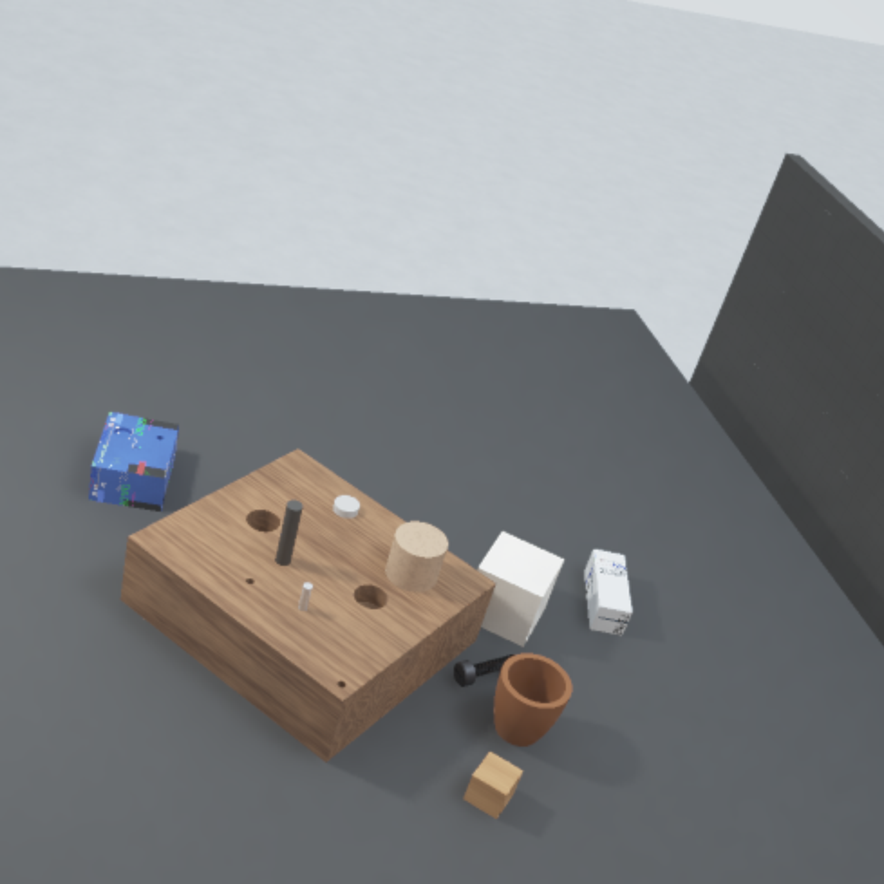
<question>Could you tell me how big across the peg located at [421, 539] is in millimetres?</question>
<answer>40mm</answer>
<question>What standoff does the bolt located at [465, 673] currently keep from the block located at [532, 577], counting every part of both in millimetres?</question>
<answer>26mm</answer>
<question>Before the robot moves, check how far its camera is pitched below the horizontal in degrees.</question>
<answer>34°</answer>
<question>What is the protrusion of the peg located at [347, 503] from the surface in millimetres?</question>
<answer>7mm</answer>
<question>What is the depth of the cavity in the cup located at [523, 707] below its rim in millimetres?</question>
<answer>50mm</answer>
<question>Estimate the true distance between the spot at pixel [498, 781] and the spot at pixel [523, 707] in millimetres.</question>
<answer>58mm</answer>
